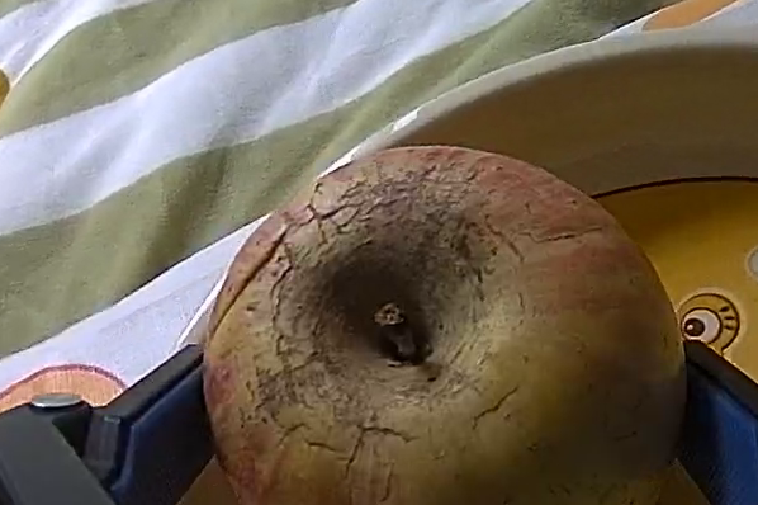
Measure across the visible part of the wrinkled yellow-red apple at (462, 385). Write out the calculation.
Actual size ~ 6.5 cm
Endpoints: (203, 385), (685, 385)
Size in pixels = 685 - 203 = 482 px
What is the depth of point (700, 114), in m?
0.186
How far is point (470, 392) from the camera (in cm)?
11.2
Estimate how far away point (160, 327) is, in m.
0.219
